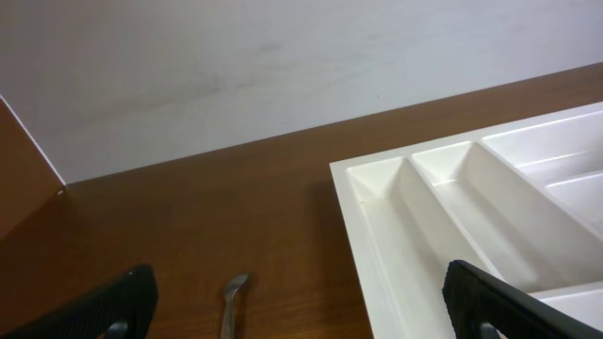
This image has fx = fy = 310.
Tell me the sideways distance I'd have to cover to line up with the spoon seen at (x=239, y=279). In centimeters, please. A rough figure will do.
7cm left
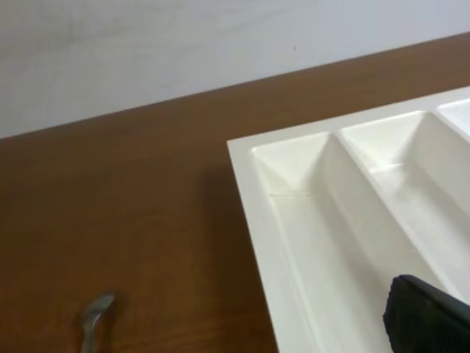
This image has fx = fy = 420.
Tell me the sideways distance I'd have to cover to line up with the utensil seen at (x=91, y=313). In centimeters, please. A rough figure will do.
7cm left
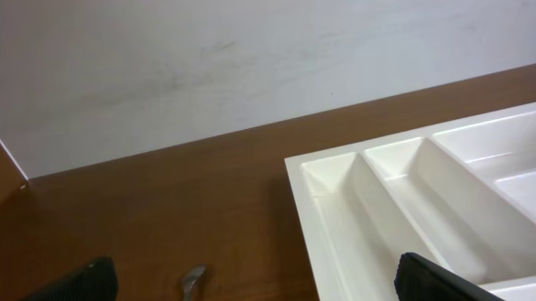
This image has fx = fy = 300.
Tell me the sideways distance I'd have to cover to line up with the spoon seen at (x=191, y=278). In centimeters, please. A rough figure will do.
7cm left
